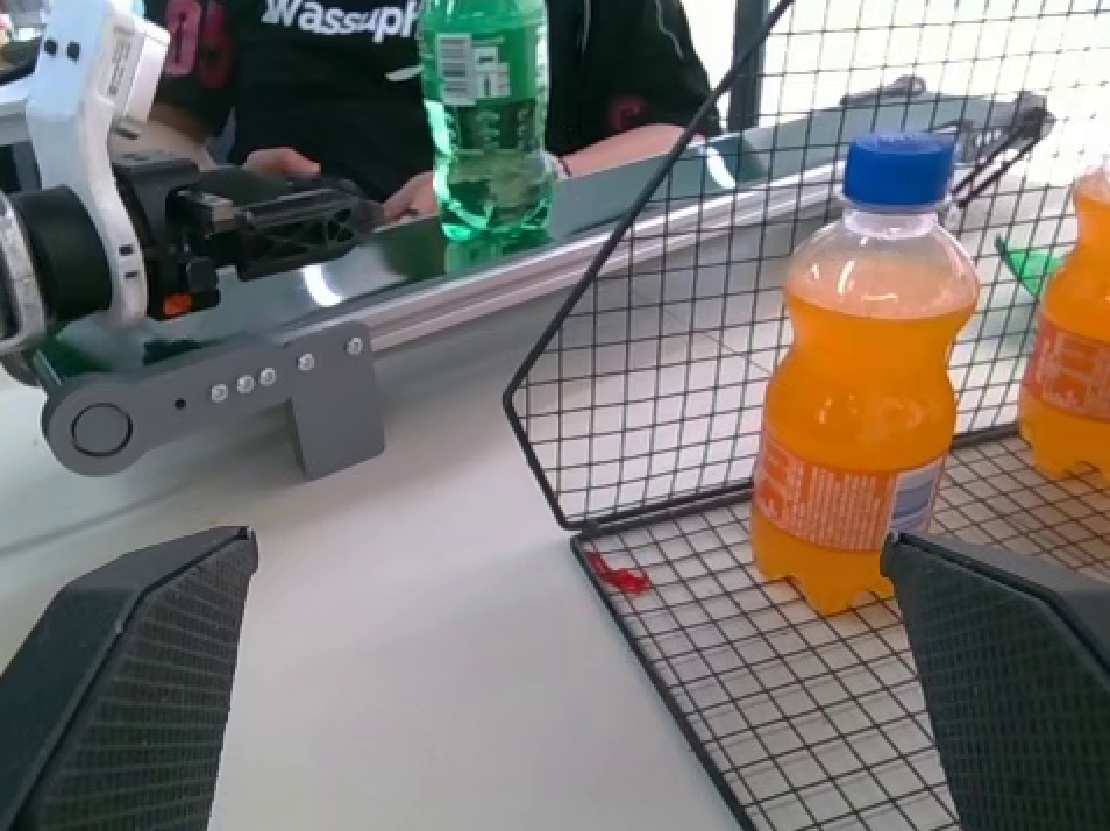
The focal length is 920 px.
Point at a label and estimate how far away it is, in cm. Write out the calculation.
Pixel: (1094, 380)
Edge pixels: (1087, 418), (1104, 343)
Size in pixels = √((1104 - 1087)² + (418 - 343)²) = 77 px
Real size ≈ 3.0 cm
Depth = focal length × real size / size in pixels = 920 × 3.0 / 77 = 35.8 cm
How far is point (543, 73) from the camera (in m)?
0.45
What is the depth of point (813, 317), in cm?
28.1
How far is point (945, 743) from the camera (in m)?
0.09
